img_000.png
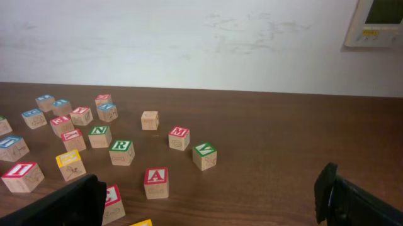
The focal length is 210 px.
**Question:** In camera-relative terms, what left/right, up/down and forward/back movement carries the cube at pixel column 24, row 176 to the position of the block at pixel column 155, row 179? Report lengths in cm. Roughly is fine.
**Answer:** 18cm to the right, then 0cm down, then 0cm back

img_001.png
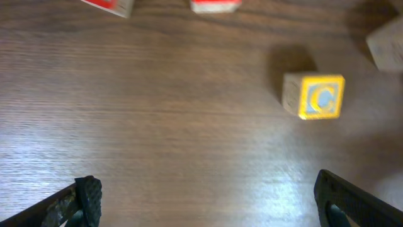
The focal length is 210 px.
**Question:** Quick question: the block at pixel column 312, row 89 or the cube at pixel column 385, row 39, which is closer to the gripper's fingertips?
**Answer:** the block

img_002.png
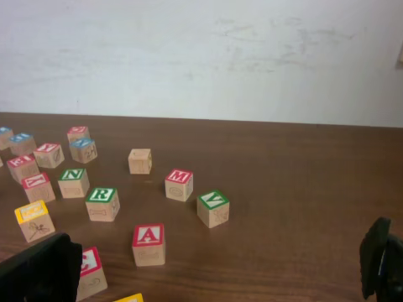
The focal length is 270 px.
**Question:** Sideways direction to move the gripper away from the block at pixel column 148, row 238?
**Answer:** right

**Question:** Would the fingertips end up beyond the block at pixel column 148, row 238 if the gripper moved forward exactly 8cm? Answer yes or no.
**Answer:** no

